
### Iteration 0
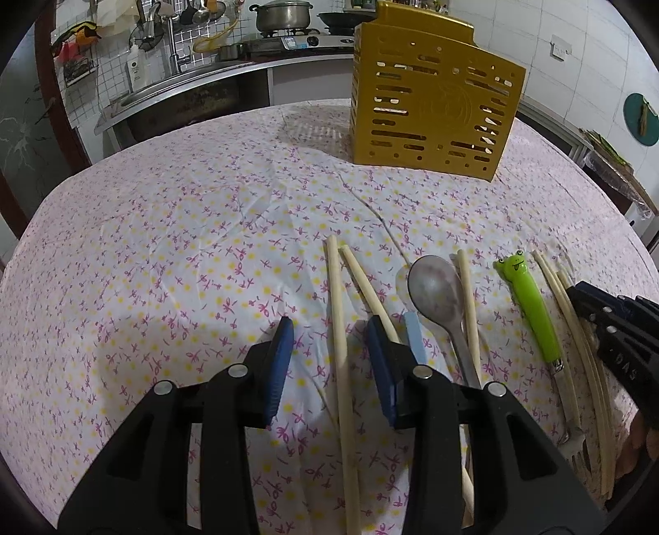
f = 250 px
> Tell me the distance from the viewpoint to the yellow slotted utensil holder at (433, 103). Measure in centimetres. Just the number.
16.8

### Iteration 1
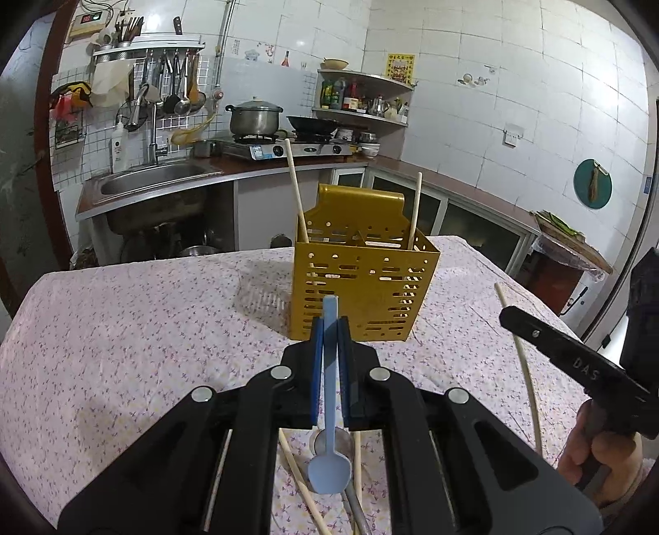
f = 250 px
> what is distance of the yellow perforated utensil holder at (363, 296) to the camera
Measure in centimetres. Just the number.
26.9
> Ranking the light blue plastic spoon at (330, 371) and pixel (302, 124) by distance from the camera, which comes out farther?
pixel (302, 124)
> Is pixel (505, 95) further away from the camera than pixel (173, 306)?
Yes.

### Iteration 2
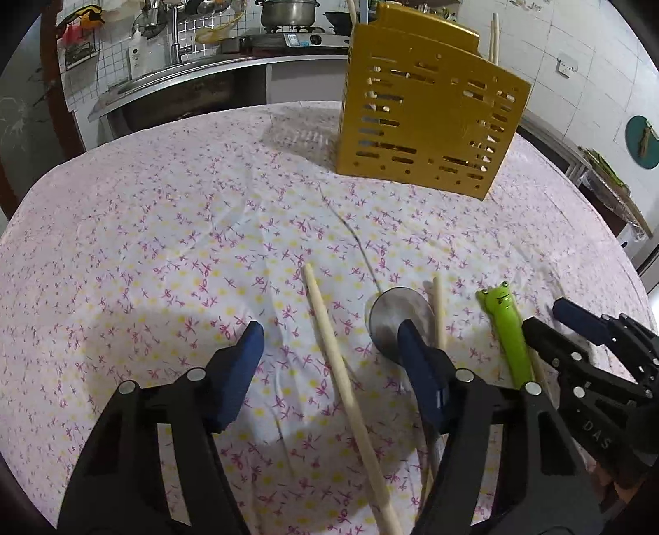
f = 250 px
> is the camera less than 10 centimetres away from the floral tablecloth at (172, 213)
No.

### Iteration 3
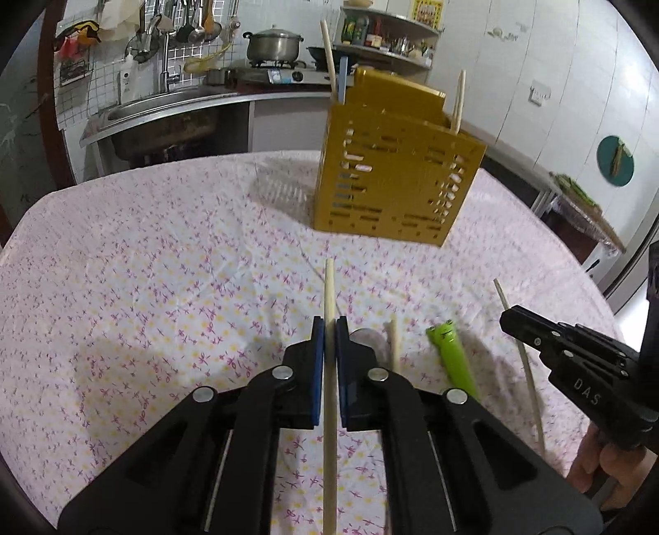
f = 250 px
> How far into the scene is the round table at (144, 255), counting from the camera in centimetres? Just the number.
19.3
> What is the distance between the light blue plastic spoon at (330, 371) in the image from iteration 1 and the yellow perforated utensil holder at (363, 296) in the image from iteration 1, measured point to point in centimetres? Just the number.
16.4
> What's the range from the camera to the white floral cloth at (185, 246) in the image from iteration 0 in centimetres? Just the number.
15.3
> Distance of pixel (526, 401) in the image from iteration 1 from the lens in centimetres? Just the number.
22.1
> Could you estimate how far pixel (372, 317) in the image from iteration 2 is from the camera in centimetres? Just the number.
12.9
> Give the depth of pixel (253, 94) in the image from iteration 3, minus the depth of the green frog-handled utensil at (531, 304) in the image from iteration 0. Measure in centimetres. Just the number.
61.5
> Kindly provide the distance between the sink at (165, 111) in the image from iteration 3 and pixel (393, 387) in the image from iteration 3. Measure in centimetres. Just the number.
86.2
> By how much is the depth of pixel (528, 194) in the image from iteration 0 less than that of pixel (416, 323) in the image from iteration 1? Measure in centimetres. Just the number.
13.1
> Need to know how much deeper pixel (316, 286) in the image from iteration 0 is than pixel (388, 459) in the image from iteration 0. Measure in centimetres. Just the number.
5.4
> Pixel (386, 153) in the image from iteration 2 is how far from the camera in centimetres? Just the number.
19.2
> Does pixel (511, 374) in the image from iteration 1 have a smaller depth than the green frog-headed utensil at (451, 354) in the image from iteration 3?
No.
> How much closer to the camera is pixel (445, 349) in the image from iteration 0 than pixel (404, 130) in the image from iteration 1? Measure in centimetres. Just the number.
167.8
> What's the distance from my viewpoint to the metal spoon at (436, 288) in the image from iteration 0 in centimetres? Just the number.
12.6
